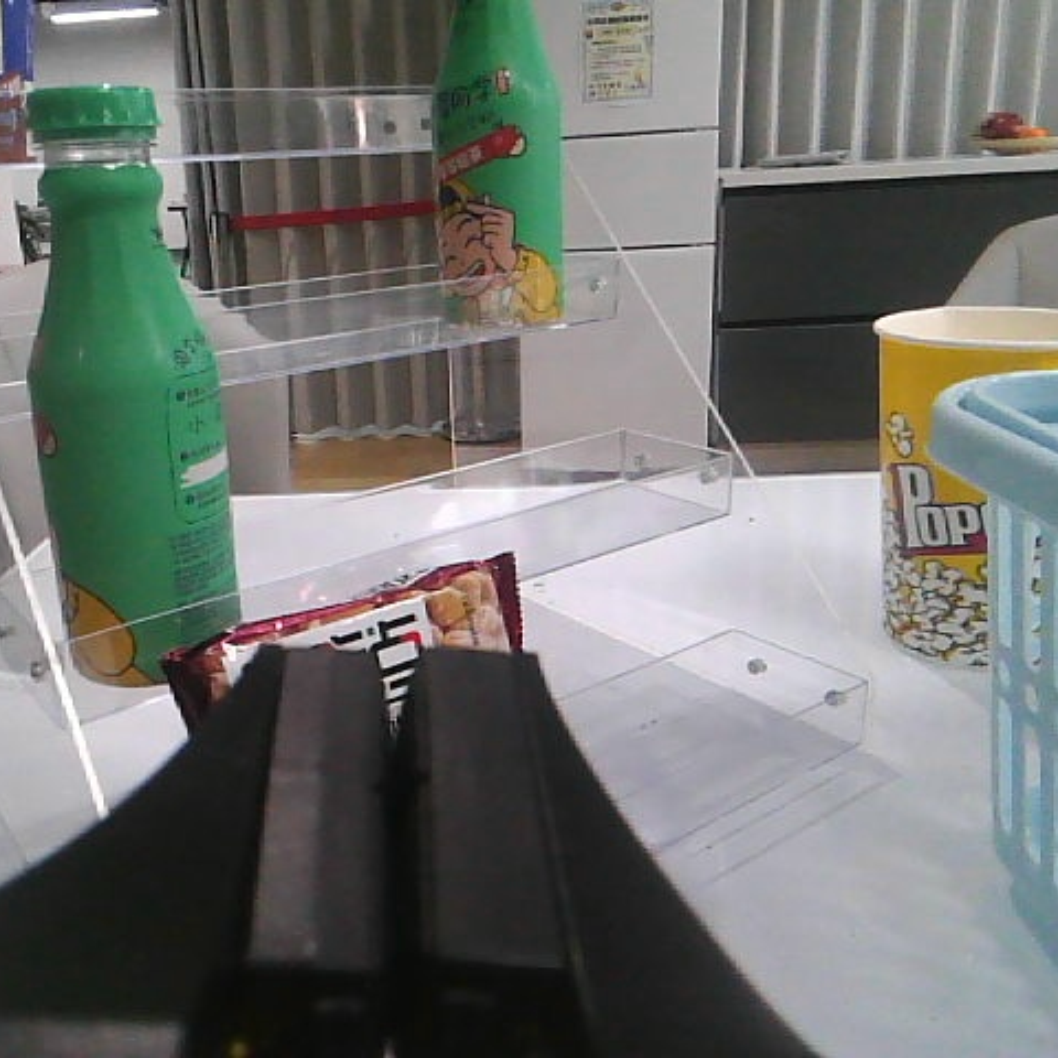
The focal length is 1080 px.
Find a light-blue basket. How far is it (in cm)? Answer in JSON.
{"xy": [1021, 435], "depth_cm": 32.6}
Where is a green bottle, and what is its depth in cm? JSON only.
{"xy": [124, 380], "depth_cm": 35.9}
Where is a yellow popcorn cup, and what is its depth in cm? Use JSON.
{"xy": [933, 347], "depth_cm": 53.5}
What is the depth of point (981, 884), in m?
0.41
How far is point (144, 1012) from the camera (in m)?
0.06
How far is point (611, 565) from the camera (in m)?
0.75
